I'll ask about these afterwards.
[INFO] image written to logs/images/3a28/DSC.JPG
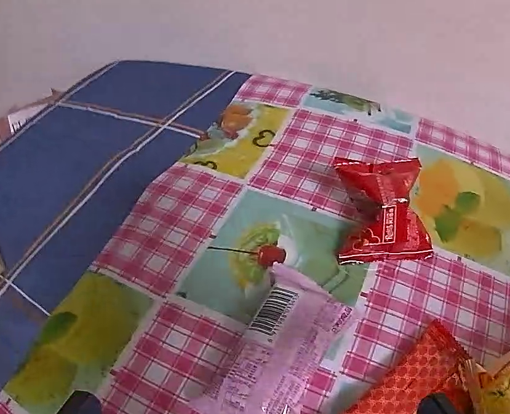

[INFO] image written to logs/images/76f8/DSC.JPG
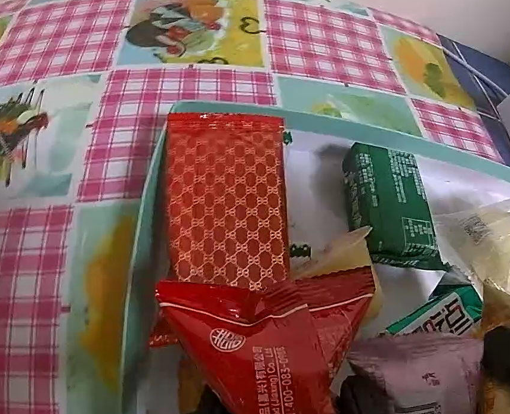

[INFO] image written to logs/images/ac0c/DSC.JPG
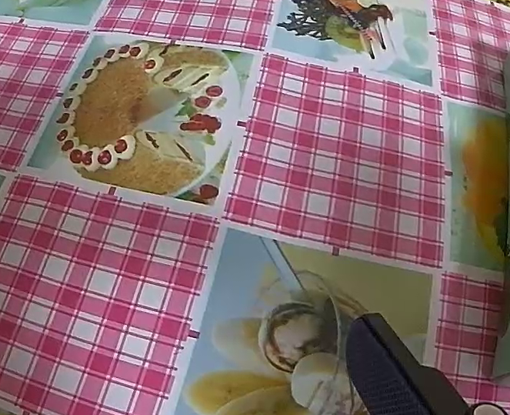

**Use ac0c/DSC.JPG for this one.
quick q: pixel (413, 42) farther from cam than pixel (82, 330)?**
yep

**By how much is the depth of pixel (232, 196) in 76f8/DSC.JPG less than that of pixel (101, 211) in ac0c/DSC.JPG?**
0.082 m

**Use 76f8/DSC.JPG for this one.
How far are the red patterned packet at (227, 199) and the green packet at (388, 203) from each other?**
0.086 m

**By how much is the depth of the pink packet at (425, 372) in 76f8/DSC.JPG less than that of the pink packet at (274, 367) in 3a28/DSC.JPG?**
0.078 m

